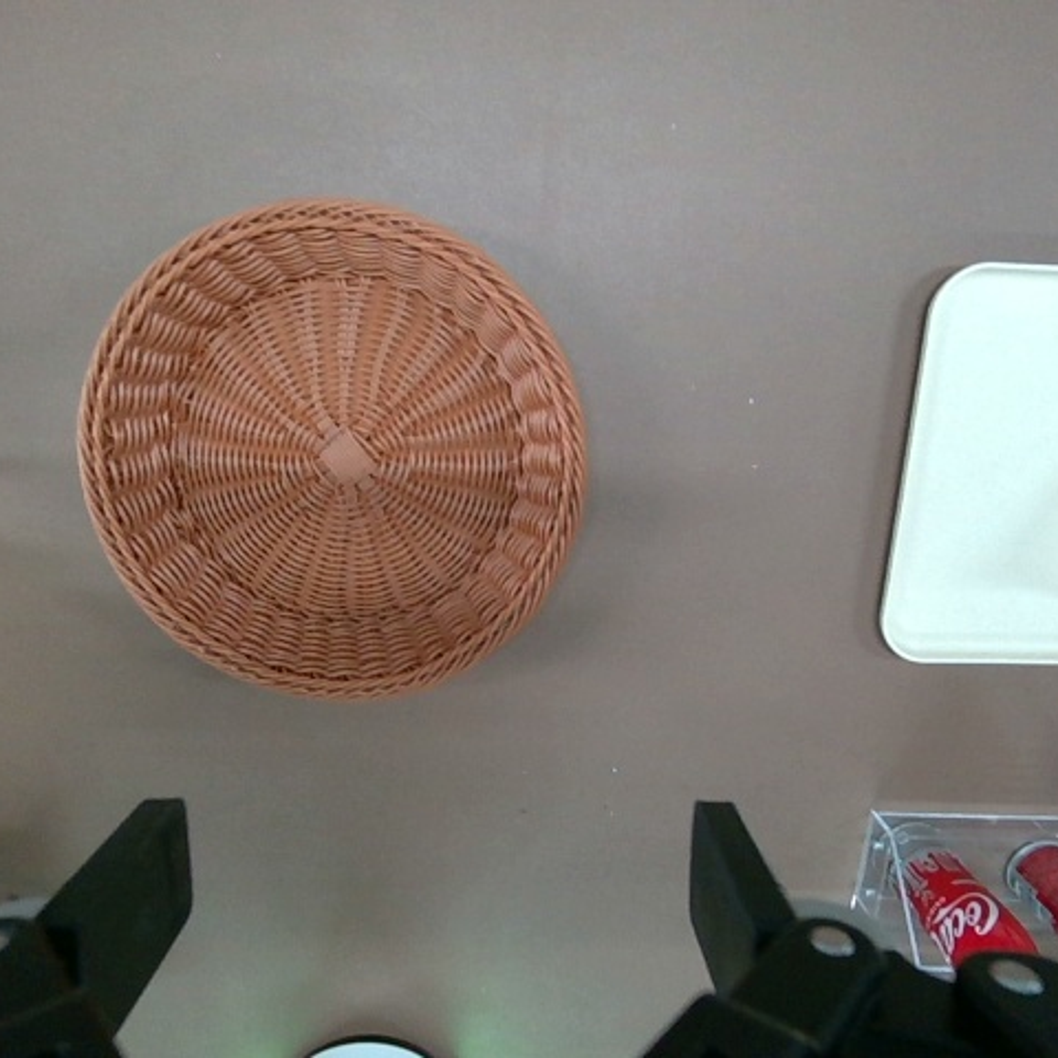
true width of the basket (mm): 289
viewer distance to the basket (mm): 538
